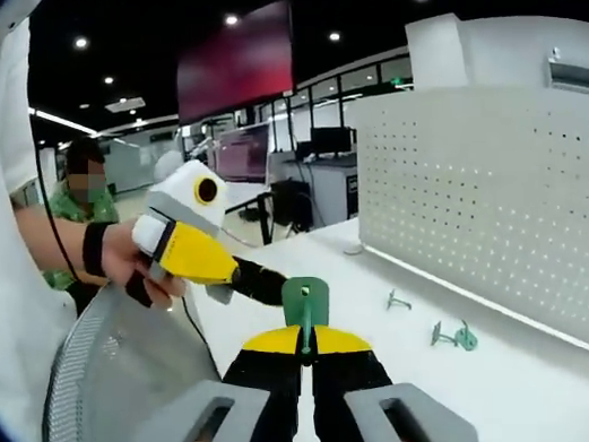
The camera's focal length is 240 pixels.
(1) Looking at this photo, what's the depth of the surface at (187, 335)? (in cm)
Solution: ~30.4 centimeters
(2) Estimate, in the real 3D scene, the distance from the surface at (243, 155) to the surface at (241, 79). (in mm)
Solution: ~303 millimeters
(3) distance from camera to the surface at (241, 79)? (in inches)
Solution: ~26.4 inches
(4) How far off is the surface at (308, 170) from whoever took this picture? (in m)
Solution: ~2.626 meters
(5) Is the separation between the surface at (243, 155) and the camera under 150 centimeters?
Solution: Yes
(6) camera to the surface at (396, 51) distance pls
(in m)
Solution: ~2.839 meters
